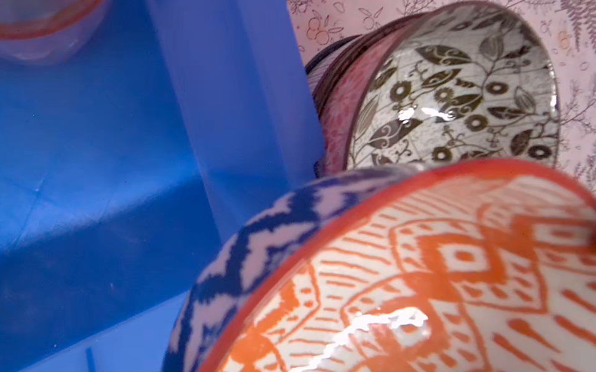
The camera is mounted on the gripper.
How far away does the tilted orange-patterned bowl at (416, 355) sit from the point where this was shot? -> approximately 14.0 cm
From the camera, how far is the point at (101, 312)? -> approximately 21.8 cm
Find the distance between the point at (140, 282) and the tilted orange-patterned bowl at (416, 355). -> approximately 15.0 cm
